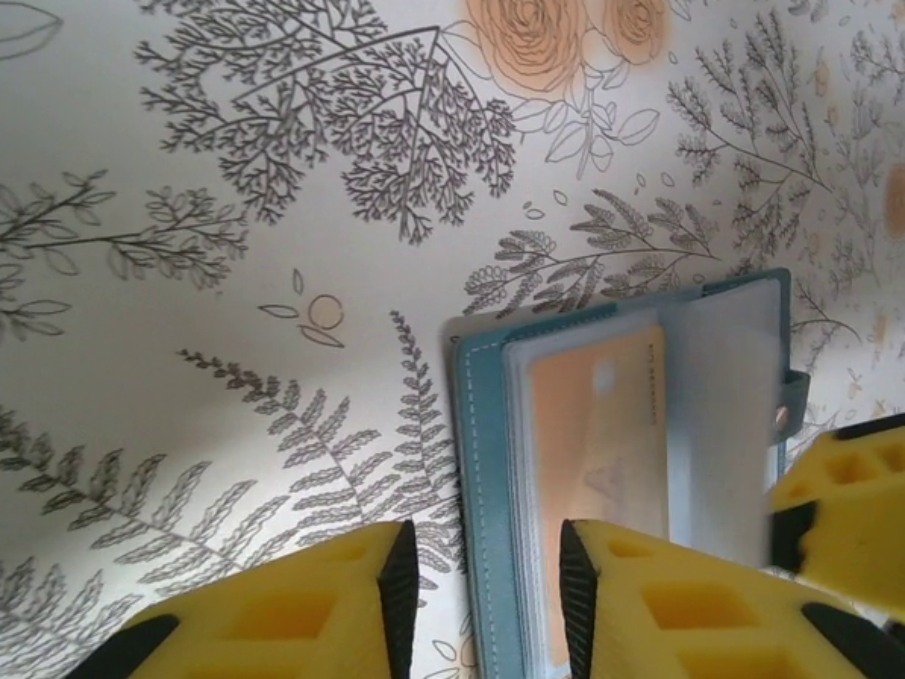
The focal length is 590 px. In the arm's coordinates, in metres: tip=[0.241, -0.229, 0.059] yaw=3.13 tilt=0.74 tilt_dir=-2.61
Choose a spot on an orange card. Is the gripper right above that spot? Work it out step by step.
Orange card: pixel (594, 437)
Spot straight below the gripper: (359, 472)
Offset right in the image ~ 0.065 m
Offset up in the image ~ -0.002 m
Image right, in the arm's axes = (cos(yaw), sin(yaw)) = (cos(3.13), sin(3.13)) = (-1.000, 0.012)
Image up, in the arm's axes = (-sin(yaw), cos(yaw)) = (-0.012, -1.000)
Move = offset right * image right + offset up * image up = 0.065 * (-1.000, 0.012) + (-0.002) * (-0.012, -1.000) = (-0.065, 0.003) m
Target = tip + move = (0.241, -0.229) + (-0.065, 0.003) = (0.176, -0.226) m
Distance to move = sqrt((-0.065)**2 + 0.003**2) = 0.065 m
Lined up (within 0.02 m)? 0.065 >= 0.02, so no
